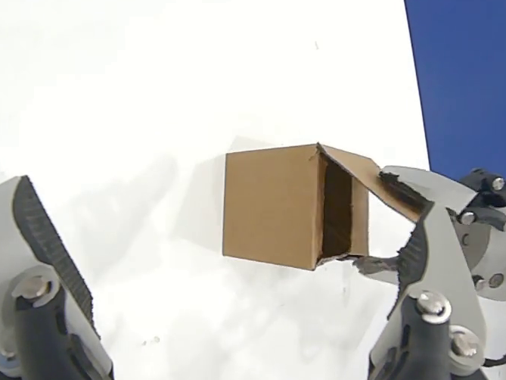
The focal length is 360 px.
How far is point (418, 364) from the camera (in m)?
0.07
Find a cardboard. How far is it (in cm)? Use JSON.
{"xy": [296, 207], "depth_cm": 23.7}
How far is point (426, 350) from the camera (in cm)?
6.9
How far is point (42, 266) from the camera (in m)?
0.08
